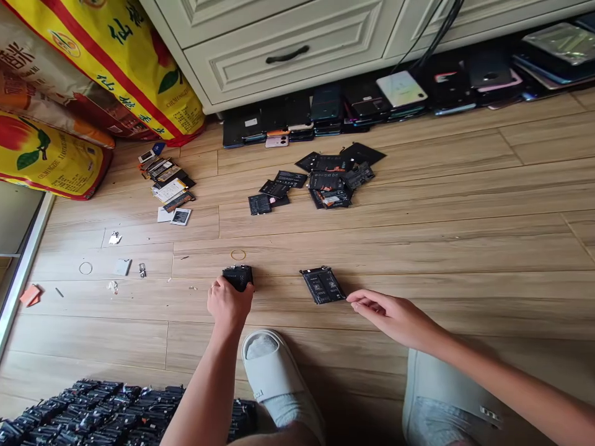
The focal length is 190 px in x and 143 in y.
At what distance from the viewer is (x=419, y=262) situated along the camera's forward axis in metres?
0.550

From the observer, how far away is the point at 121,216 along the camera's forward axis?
1.886ft

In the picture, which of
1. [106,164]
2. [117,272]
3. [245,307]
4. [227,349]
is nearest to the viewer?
[227,349]

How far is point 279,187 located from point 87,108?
2.496 feet

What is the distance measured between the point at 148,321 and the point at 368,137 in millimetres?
966

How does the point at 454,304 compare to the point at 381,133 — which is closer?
the point at 454,304

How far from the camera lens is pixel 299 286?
1.690 ft

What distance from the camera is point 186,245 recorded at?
543mm

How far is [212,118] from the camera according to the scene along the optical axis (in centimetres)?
69.8

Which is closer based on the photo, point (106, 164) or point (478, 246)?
point (478, 246)

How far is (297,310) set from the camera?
0.495 meters

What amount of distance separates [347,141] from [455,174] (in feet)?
0.928

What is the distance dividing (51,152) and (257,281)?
0.862 metres

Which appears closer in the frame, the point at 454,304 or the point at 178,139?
the point at 454,304

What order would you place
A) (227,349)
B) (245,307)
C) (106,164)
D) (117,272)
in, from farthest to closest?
(106,164), (117,272), (245,307), (227,349)

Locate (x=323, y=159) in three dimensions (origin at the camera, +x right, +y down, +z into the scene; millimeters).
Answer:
(62, -231, 576)

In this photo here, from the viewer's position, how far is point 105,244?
0.548 meters

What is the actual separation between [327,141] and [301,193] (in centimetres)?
23.7

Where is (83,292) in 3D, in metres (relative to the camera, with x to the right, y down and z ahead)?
(-0.742, 0.331, 0.494)

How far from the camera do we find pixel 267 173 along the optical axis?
613 mm

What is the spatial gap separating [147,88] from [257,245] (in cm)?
65.0

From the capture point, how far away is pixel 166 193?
1.899ft

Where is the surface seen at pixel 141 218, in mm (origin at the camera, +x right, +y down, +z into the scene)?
(-554, -21, 573)
